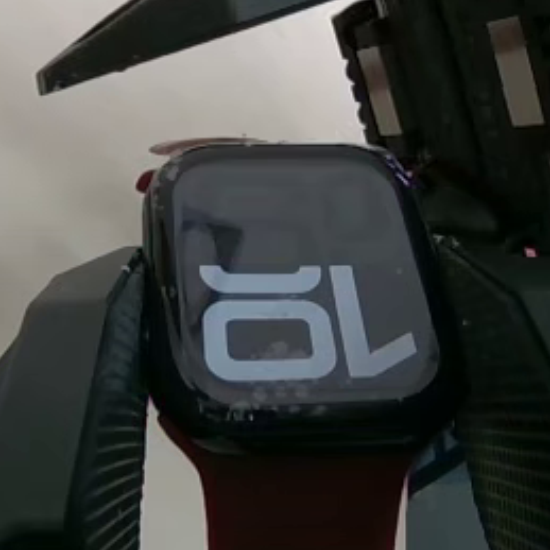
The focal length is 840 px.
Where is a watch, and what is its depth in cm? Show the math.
Pixel: (302, 359)
Edges: (162, 421), (449, 421)
Size in the image = 449 − 162 = 287 px
Physical size ≈ 2.9 cm
Depth = focal length × physical size ÷ size in the image = 840 × 2.9 ÷ 287 = 8.5 cm
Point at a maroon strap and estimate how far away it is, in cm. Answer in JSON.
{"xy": [298, 527], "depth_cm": 8.7}
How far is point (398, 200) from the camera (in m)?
0.101
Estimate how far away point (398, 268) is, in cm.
9.4
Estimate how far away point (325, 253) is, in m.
0.095
